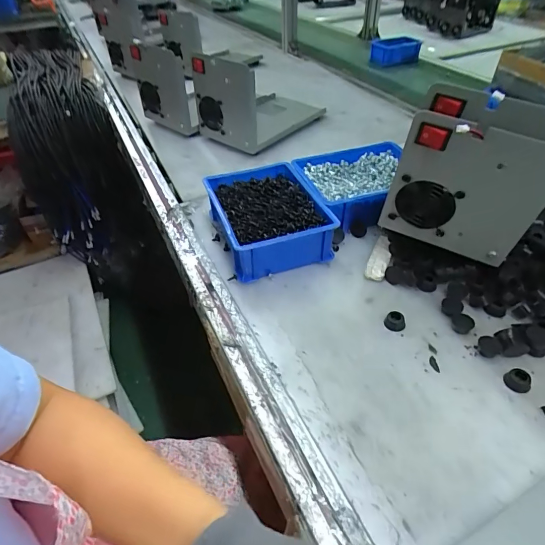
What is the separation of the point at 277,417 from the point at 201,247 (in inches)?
11.46

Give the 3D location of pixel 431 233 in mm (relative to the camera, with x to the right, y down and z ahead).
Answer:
(199, -49, 485)

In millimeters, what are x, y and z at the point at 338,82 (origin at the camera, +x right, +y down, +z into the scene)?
(186, -538, 1097)

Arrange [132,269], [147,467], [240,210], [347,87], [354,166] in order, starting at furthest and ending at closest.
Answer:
[132,269]
[347,87]
[354,166]
[240,210]
[147,467]

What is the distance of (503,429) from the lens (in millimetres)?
367

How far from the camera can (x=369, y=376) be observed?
16.43 inches

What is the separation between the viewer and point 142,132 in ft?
2.812

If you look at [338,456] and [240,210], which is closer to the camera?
[338,456]

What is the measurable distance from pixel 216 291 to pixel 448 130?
322 mm

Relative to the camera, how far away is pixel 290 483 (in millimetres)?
337

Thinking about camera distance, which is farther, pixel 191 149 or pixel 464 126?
pixel 191 149

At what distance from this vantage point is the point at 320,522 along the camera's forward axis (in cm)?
31.4

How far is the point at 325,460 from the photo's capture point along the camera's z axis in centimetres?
35.4

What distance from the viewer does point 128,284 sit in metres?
1.383

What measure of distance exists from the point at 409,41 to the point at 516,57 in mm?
429

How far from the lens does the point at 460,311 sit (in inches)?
18.32

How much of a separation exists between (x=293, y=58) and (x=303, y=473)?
3.955ft

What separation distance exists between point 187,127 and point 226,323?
0.514m

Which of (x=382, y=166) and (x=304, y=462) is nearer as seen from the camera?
(x=304, y=462)

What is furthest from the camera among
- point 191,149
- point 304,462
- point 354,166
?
point 191,149

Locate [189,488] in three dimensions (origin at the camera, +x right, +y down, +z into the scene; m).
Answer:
(-0.059, 0.152, 0.272)

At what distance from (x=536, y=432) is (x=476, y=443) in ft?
0.193

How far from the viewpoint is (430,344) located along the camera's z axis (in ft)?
1.457
